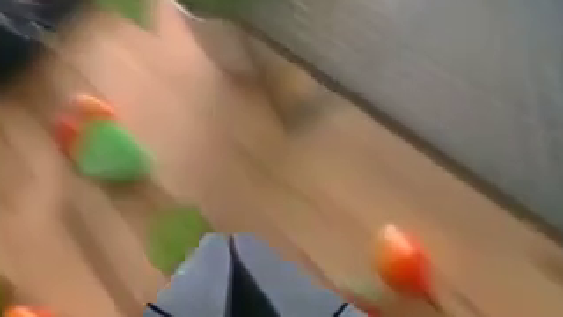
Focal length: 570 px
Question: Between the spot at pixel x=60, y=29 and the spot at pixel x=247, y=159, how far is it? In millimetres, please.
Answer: About 323 millimeters apart.

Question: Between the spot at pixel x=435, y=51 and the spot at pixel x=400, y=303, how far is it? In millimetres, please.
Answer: About 162 millimeters apart.

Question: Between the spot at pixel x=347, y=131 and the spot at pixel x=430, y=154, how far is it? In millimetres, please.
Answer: About 178 millimeters apart.

